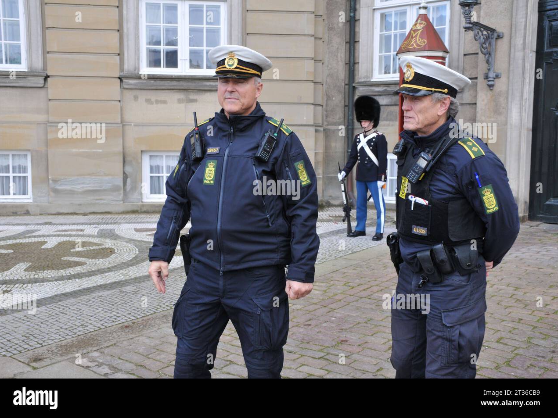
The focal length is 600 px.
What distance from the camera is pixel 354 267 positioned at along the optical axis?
310 inches

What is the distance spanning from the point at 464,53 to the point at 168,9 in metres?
6.21

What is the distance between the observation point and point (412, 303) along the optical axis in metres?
3.37

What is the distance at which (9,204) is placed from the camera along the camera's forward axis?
40.8 ft

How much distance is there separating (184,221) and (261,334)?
860mm

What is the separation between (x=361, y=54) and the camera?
13.3 metres

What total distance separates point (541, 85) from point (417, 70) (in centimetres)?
877

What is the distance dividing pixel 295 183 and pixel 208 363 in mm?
1129

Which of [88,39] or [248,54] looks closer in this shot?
[248,54]

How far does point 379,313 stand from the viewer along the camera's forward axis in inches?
234

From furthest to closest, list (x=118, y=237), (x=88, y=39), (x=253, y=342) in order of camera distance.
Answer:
1. (x=88, y=39)
2. (x=118, y=237)
3. (x=253, y=342)

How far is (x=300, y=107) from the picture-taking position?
12908 mm

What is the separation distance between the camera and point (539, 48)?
10.9 m

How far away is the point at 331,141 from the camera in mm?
13661

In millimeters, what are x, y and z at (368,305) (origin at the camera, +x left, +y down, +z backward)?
(-930, 1004, -6242)

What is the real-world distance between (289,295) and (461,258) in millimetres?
938

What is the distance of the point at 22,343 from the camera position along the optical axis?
5.09m

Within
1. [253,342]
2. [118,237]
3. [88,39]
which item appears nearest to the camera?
[253,342]

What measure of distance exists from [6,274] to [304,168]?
5.41m

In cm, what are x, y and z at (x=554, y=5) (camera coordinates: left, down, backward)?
(-492, -364, -1070)

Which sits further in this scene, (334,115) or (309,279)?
(334,115)

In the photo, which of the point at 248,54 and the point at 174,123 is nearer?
the point at 248,54

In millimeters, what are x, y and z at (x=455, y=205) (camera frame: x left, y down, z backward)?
(-945, -21, -3213)
